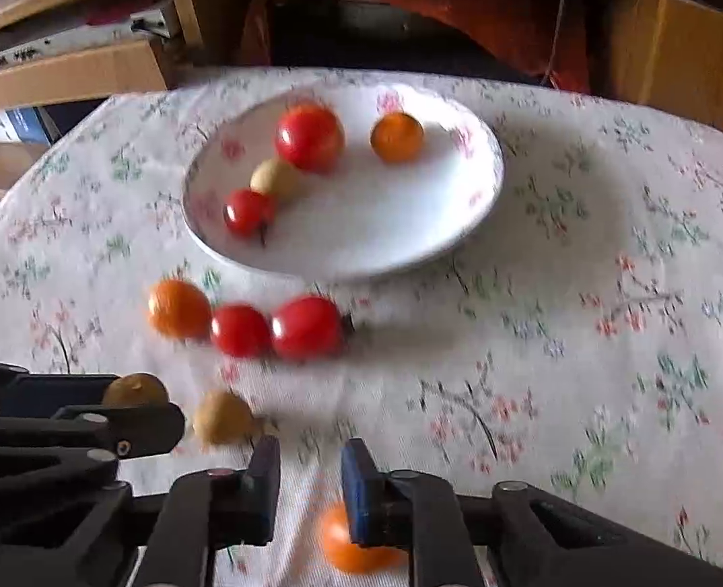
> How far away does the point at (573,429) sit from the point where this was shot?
Approx. 20.2 cm
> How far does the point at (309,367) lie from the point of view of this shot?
Approx. 23.7 cm
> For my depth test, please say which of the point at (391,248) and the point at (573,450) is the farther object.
The point at (391,248)
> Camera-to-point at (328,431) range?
Approx. 21.6 cm
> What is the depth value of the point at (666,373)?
Approx. 20.9 cm
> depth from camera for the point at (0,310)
Approx. 26.8 cm
